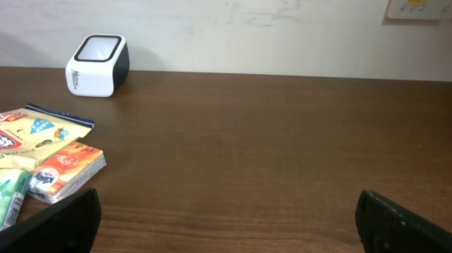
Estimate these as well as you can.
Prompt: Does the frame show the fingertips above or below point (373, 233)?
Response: Above.

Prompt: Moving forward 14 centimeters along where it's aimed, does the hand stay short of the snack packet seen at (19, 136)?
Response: Yes.

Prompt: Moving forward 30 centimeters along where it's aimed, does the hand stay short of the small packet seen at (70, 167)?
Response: No.

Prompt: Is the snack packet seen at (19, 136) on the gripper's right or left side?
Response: left

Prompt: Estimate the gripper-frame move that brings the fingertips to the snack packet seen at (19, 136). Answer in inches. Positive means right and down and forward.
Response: [-11.1, 4.5, 9.1]

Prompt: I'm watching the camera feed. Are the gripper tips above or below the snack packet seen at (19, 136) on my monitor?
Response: Below.

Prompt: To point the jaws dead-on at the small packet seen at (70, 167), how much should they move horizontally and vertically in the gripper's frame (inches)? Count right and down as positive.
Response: [-7.1, 4.7]

